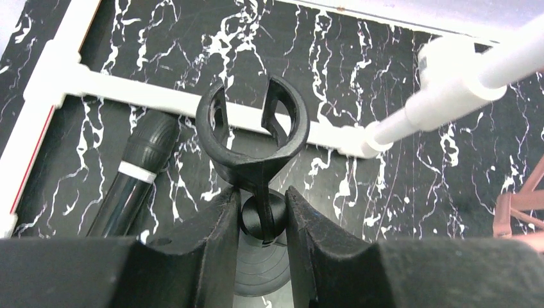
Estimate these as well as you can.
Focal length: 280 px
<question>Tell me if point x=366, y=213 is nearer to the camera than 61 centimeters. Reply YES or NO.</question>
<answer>YES</answer>
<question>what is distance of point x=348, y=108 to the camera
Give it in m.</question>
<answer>About 0.359 meters</answer>
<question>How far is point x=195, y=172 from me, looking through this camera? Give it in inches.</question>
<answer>About 12.4 inches</answer>
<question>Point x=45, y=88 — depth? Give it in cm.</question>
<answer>About 29.0 centimeters</answer>
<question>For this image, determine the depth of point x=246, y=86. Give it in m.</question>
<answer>About 0.349 meters</answer>
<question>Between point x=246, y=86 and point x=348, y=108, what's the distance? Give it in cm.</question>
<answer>About 13.3 centimeters</answer>
